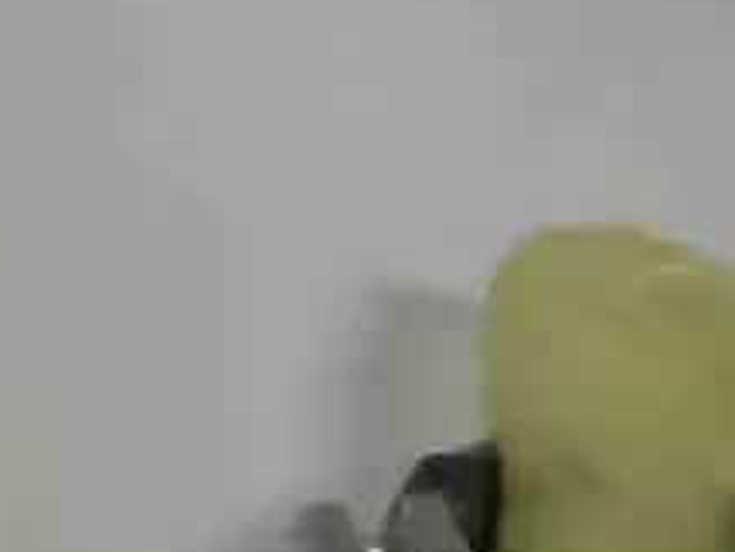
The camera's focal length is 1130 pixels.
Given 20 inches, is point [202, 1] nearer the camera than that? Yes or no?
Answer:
yes
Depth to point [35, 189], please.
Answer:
The picture puts point [35, 189] at a depth of 8.9 inches.
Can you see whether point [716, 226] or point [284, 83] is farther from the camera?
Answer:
Ranking point [716, 226] and point [284, 83] by depth, the farther comes out as point [716, 226].
